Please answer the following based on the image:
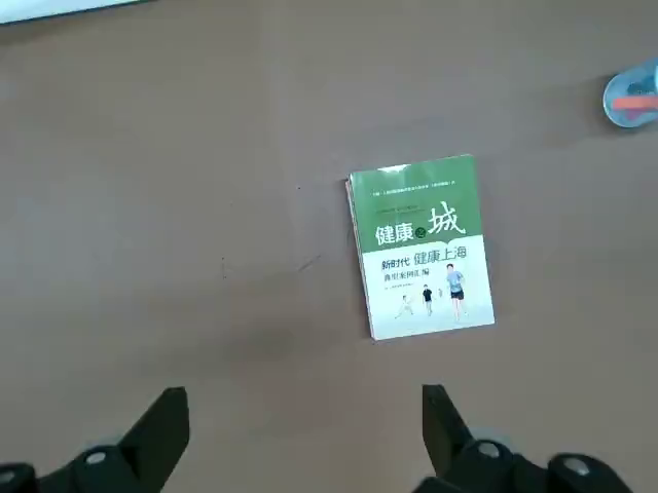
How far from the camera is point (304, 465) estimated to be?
0.621 m

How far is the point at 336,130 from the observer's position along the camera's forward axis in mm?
590

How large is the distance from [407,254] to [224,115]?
1.103 feet

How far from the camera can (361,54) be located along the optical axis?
1.912 ft

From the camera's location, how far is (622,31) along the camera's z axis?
58.1 centimetres

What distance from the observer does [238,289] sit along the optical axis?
1.984 ft

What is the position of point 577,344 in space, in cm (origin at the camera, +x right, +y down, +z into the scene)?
(38.3, 14.9, 61.2)

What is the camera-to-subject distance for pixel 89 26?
0.578 m

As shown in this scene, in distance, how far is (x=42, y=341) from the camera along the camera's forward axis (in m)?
0.608

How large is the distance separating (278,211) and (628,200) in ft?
1.742

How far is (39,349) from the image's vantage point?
609 mm

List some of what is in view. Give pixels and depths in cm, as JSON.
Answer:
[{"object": "green-and-white book", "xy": [422, 247], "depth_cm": 55.9}]

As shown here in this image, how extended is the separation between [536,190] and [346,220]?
0.289m

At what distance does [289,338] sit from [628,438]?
0.555 meters

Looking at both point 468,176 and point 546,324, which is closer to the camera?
point 468,176

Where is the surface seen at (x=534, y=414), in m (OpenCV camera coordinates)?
(0.319, 0.261, 0.618)

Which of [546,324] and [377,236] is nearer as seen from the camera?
[377,236]
